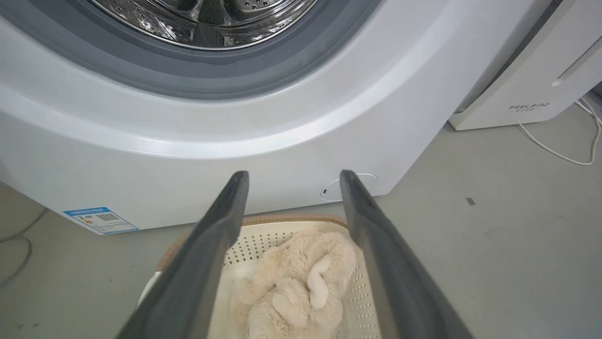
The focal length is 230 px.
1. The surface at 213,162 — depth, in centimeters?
31.3 centimeters.
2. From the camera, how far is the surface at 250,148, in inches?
12.4 inches.
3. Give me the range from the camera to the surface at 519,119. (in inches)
26.3 inches.
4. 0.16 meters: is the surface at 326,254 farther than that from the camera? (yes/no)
Yes.
